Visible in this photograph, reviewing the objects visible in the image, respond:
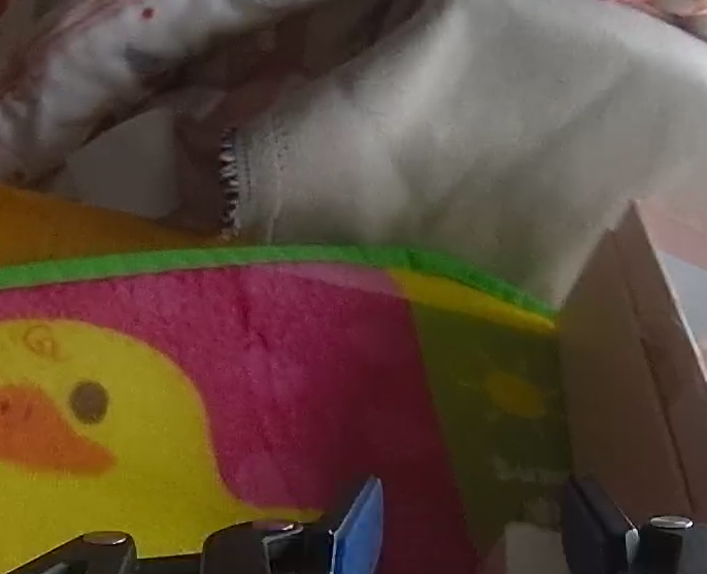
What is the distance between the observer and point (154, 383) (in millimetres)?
213

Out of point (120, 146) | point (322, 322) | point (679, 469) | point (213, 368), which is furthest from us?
point (120, 146)

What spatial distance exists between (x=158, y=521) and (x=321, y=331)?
0.334ft

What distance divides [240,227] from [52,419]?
121 millimetres

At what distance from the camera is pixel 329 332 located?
0.26 meters

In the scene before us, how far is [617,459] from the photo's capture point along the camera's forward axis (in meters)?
0.21

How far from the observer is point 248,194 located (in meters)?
0.28

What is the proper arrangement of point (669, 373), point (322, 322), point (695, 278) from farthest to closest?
1. point (695, 278)
2. point (322, 322)
3. point (669, 373)

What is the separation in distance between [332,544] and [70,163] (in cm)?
27.2

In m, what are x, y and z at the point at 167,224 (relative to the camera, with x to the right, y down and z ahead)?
(-0.076, -0.026, 0.309)

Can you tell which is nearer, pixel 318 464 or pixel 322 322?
pixel 318 464

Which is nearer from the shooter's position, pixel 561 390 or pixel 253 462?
pixel 253 462

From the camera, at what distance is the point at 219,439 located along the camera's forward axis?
205 millimetres

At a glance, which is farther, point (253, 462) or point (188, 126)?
point (188, 126)

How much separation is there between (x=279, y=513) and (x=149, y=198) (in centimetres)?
17.4

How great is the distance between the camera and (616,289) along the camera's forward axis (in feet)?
0.85

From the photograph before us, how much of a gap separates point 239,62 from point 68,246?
0.418ft

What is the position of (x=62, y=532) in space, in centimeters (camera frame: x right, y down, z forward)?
(-6.8, 5.4, 16.1)

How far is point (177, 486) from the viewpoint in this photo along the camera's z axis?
18.6 cm

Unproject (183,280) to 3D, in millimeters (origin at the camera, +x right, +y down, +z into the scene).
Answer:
(-58, -2, 258)

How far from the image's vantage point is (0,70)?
32.9 cm

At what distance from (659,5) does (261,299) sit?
251 mm

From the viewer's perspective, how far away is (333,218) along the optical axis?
0.30 m
